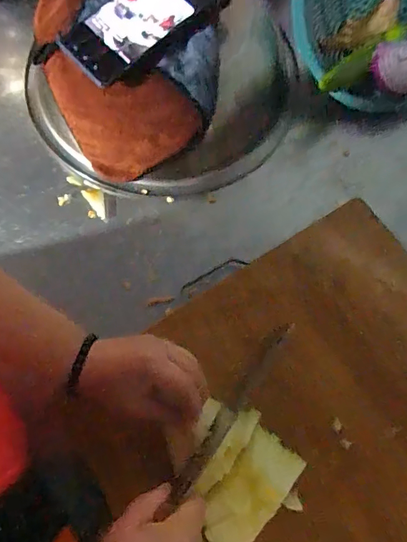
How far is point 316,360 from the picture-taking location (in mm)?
465

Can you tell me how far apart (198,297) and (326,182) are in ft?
0.74

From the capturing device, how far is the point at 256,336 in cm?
47.7

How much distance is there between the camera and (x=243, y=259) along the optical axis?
500 mm

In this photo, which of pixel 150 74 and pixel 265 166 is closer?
pixel 150 74

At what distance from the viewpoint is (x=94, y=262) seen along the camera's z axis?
1.642 feet

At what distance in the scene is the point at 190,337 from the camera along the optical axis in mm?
479

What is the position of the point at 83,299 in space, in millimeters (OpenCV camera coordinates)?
(-138, 34, 476)

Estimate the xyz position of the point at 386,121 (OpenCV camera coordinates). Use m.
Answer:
(0.246, -0.200, 0.570)

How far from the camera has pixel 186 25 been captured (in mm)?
460

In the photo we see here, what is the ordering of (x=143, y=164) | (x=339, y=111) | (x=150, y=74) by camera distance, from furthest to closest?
(x=339, y=111)
(x=143, y=164)
(x=150, y=74)

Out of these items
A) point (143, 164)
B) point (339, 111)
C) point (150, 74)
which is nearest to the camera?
point (150, 74)

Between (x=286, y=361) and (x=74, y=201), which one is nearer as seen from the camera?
(x=286, y=361)

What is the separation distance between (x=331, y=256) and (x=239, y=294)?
11.4 centimetres

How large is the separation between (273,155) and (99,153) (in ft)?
0.73

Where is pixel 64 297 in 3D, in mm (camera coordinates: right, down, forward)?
(-160, 31, 475)

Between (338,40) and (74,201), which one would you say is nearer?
(74,201)

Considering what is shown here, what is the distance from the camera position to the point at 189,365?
36.9cm

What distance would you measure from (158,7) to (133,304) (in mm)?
320

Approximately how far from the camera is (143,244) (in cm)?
51.5

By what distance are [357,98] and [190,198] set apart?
257 millimetres

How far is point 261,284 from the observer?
48.3 centimetres

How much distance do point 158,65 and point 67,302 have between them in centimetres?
27.4
